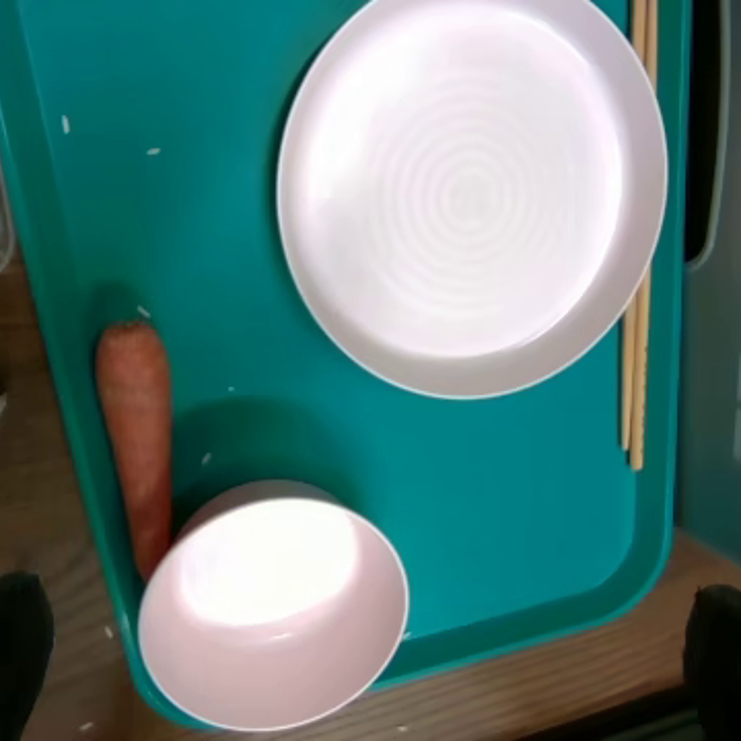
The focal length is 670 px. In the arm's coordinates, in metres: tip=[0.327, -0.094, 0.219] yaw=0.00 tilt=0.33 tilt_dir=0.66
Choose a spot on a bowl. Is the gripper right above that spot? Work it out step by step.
Bowl: pixel (274, 608)
Spot straight below the gripper: (239, 324)
Offset right in the picture ~ 0.011 m
Offset up in the picture ~ -0.144 m
Picture right, in the arm's axes = (cos(yaw), sin(yaw)) = (cos(0.00), sin(0.00)) = (1.000, 0.000)
Picture up, in the arm's axes = (-sin(yaw), cos(yaw)) = (0.000, 1.000)
Move = offset right * picture right + offset up * picture up = 0.011 * (1.000, 0.000) + (-0.144) * (0.000, 1.000) = (0.011, -0.144) m
Goal = tip + move = (0.327, -0.094) + (0.011, -0.144) = (0.338, -0.238) m
Distance to move = sqrt(0.011**2 + (-0.144)**2) = 0.144 m
Lined up (within 0.02 m)? 0.144 >= 0.02, so no
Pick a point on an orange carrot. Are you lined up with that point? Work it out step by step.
Orange carrot: pixel (132, 377)
Spot straight below the gripper: (239, 324)
Offset right in the picture ~ -0.045 m
Offset up in the picture ~ -0.015 m
Picture right, in the arm's axes = (cos(yaw), sin(yaw)) = (cos(0.00), sin(0.00)) = (1.000, 0.000)
Picture up, in the arm's axes = (-sin(yaw), cos(yaw)) = (0.000, 1.000)
Move = offset right * picture right + offset up * picture up = -0.045 * (1.000, 0.000) + (-0.015) * (0.000, 1.000) = (-0.045, -0.015) m
Goal = tip + move = (0.327, -0.094) + (-0.045, -0.015) = (0.282, -0.109) m
Distance to move = sqrt((-0.045)**2 + (-0.015)**2) = 0.047 m
Lined up (within 0.02 m)? 0.047 >= 0.02, so no
